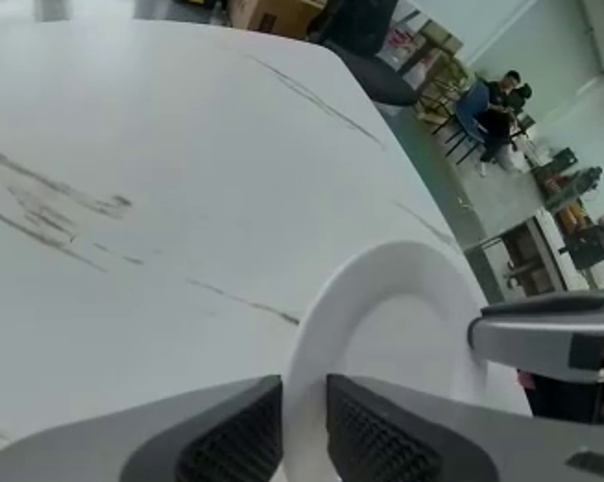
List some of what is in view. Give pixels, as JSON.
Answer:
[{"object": "plate", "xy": [377, 316]}]

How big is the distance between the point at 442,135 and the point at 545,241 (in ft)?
6.615

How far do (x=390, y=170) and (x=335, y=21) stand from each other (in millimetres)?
1185

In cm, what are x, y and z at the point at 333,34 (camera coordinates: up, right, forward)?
(104.2, 15.7, 120.7)

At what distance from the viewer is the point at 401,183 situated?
27.2 centimetres

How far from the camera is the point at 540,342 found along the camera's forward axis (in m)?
0.114

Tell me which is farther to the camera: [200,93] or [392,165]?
[392,165]

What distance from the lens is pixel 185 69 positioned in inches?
8.20

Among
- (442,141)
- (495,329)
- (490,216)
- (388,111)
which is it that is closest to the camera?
(495,329)

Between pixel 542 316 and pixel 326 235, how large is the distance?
0.481 ft

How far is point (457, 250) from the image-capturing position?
26.9 centimetres

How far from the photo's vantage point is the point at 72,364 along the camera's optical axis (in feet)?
0.327

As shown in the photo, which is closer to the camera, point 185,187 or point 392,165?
point 185,187

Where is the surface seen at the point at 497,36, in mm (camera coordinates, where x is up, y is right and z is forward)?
(2363, 2243, 2367)

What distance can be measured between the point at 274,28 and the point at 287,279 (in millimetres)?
1754

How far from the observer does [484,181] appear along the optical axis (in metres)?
2.848

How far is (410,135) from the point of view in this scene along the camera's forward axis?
7.842 ft

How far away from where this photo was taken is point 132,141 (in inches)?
6.29
